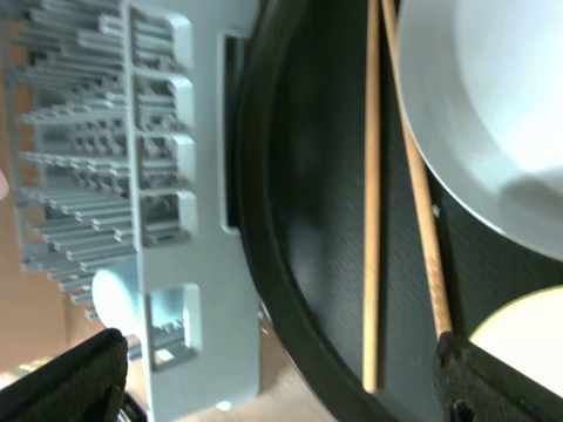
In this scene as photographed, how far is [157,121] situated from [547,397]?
10.19 inches

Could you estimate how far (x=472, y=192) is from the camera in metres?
0.18

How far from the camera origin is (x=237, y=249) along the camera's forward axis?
310mm

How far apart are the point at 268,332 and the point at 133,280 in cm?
12.1

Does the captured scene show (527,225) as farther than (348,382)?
No

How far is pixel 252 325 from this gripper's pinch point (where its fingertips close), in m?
0.25

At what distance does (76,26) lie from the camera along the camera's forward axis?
1.452 feet

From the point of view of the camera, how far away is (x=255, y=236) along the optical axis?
0.985 ft

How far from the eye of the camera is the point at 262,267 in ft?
0.98

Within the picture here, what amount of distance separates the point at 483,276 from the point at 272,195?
0.523 ft

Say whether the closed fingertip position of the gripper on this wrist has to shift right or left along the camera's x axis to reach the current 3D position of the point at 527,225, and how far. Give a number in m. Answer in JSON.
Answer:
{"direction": "right", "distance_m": 0.105}

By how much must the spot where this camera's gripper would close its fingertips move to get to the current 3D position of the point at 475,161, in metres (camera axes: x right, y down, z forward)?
(0.093, -0.058, 0.086)

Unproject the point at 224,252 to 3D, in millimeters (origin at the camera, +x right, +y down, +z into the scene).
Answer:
(-45, 33, 302)

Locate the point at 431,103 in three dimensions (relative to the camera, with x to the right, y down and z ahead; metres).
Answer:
(0.074, -0.053, 0.189)

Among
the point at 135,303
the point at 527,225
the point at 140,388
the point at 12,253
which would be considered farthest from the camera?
the point at 12,253

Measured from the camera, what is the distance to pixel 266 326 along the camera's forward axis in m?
0.33

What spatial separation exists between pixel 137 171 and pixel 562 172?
0.763 feet

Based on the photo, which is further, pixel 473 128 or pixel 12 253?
pixel 12 253

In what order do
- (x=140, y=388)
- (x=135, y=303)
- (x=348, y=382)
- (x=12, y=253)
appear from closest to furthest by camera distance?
(x=348, y=382) → (x=135, y=303) → (x=140, y=388) → (x=12, y=253)

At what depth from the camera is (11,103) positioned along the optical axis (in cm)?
57.3

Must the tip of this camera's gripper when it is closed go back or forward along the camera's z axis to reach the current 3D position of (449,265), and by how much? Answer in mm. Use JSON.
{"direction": "forward", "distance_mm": 107}

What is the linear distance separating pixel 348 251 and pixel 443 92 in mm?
112

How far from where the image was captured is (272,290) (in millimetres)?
295

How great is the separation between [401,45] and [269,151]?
133mm

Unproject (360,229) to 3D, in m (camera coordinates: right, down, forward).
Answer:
(0.050, 0.011, 0.241)

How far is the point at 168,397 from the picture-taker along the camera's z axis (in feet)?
0.94

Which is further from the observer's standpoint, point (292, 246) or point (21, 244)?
point (21, 244)
